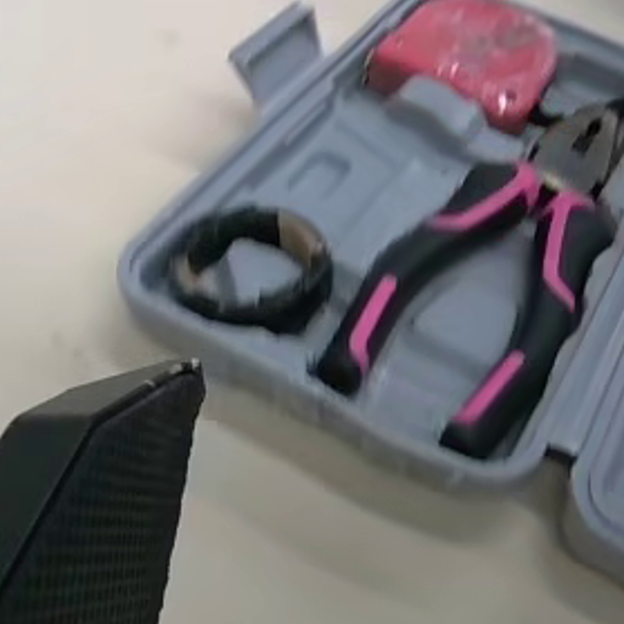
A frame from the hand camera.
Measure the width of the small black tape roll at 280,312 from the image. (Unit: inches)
Around 1.7 in across.
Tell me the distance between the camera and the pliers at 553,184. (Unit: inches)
That's 11.0 in.
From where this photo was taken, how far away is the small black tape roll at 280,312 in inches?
Looks like 9.0 in.
